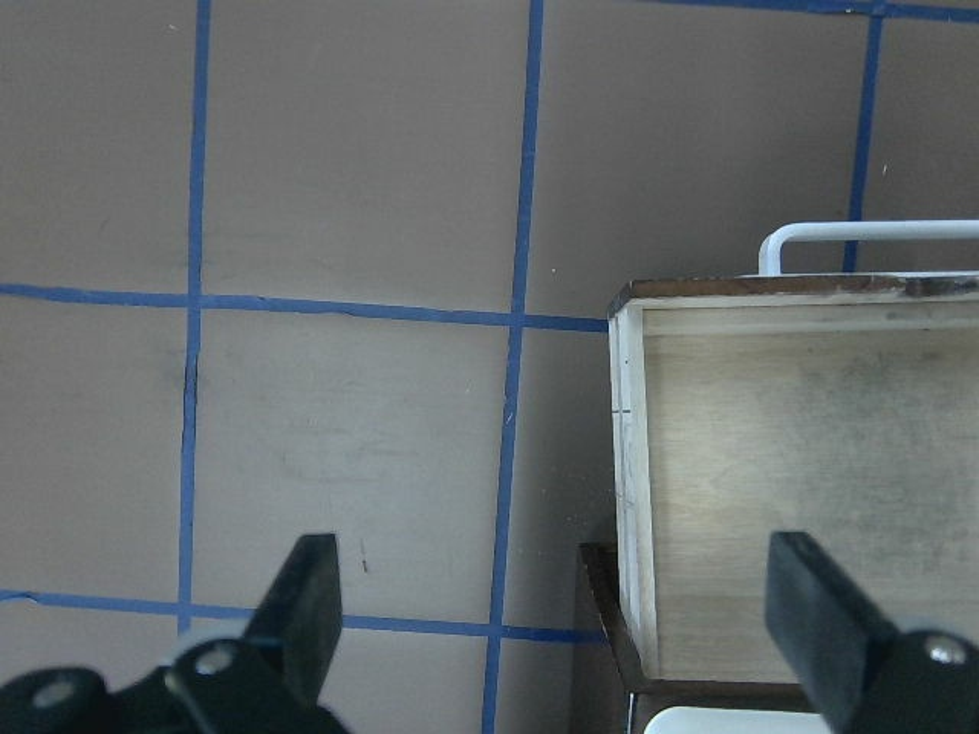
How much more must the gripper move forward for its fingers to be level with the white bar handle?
about 25.7cm
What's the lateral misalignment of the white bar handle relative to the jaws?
right 22.4cm
